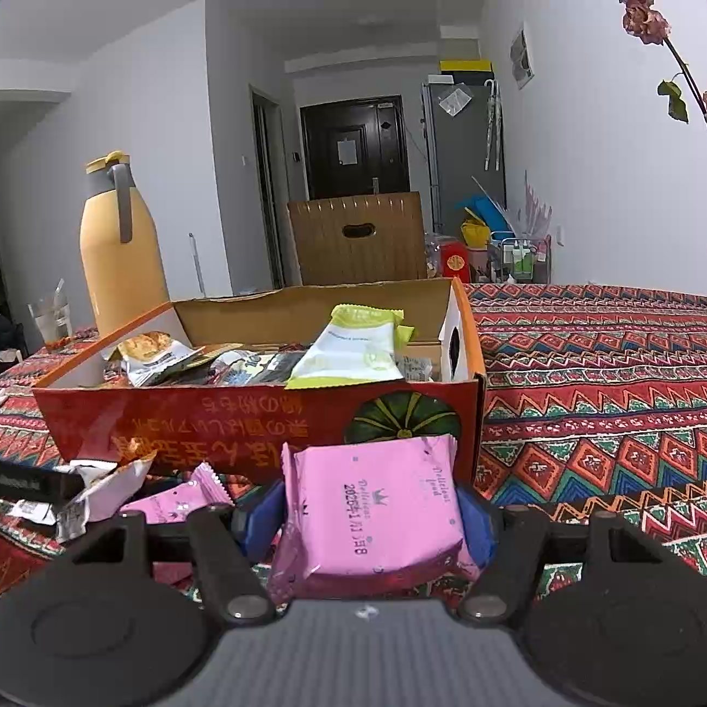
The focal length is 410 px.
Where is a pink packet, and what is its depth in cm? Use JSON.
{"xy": [373, 512], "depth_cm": 11.6}
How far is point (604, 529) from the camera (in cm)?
7.6
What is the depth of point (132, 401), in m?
0.214
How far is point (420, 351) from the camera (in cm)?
39.2
